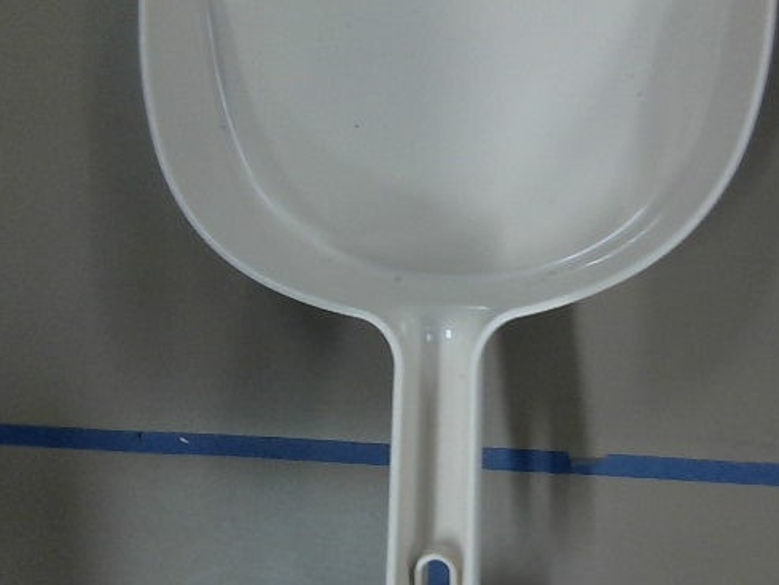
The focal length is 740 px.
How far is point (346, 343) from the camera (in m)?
0.332
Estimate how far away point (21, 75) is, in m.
0.330
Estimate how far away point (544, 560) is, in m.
0.330
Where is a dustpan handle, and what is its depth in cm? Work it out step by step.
Location: (418, 533)
Edge pixels: (389, 524), (477, 524)
Size in pixels = 477 - 389 = 88 px
Physical size ≈ 2.8 cm
Depth = focal length · physical size / size in pixels = 740 · 2.8 / 88 = 23.5 cm
